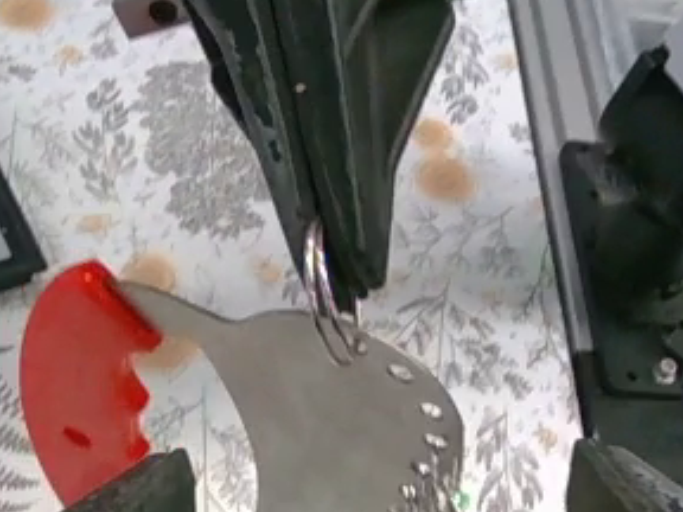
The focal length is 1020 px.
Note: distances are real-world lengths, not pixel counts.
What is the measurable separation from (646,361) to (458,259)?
127 mm

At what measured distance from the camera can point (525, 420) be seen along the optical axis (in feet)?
1.811

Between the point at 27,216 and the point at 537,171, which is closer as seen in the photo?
the point at 27,216

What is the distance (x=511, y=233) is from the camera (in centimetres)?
64.2

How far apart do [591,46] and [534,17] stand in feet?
0.160

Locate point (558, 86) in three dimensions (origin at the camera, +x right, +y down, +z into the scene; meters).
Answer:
(0.157, -0.121, 0.739)

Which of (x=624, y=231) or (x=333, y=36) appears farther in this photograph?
(x=624, y=231)

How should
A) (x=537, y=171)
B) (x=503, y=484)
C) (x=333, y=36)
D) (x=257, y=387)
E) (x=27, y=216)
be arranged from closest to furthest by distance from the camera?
(x=333, y=36)
(x=257, y=387)
(x=503, y=484)
(x=27, y=216)
(x=537, y=171)

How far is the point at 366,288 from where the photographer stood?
16.0cm

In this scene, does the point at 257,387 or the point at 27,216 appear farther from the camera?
the point at 27,216

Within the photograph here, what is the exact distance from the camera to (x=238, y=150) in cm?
65.2

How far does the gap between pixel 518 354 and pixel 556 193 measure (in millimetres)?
137

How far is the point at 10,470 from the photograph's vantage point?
493 millimetres

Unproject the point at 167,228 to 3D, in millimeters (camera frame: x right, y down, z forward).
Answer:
(-100, -15, 603)

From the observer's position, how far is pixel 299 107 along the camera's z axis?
6.17 inches

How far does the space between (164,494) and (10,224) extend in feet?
1.534

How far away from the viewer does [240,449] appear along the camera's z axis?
51.9 cm

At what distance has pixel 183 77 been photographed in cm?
68.7

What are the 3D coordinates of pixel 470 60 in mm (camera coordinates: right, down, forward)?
(94, -139, 742)

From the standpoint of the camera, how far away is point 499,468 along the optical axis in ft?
1.739

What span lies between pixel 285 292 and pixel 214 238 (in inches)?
2.16

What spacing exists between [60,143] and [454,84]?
27.0 cm

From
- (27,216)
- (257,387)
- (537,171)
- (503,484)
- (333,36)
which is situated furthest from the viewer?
(537,171)
